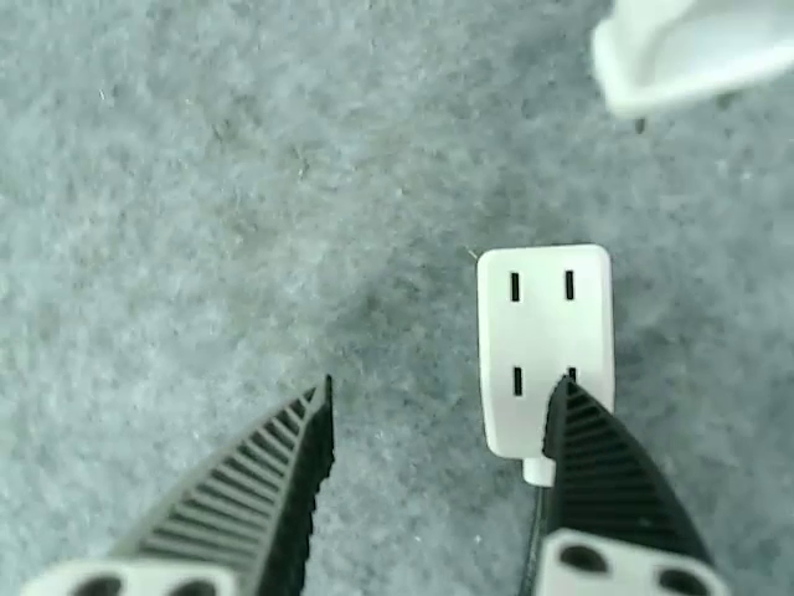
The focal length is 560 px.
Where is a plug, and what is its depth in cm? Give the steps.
Position in the image: (544, 297)
Edges: (481, 368), (613, 363)
Span in pixels = √((613 - 481)² + (368 - 363)²) = 132 px
Actual span ≈ 2.9 cm
Depth = focal length · actual span / span in pixels = 560 · 2.9 / 132 = 12.3 cm
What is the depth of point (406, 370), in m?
0.138
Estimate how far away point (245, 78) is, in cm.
15.4
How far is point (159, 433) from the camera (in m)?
0.155
